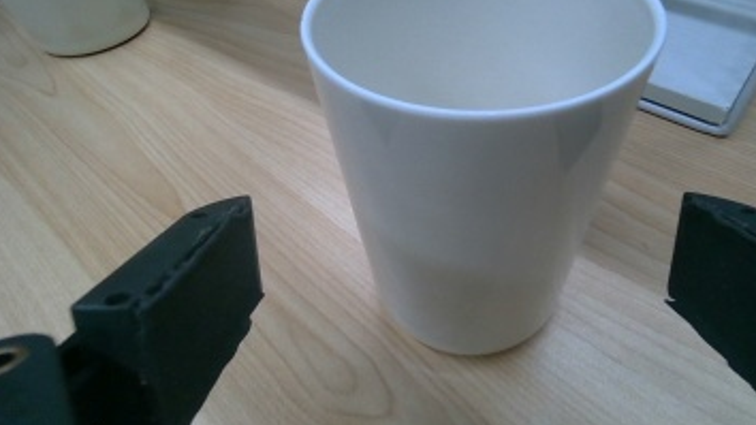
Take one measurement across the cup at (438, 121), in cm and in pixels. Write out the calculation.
Physical span ≈ 6.7 cm
Edges: (312, 70), (601, 187)
Span in the image = √((601 − 312)² + (187 − 70)²) = 312 px
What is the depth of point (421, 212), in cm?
9.9
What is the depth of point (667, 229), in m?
0.18
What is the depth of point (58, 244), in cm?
18.7
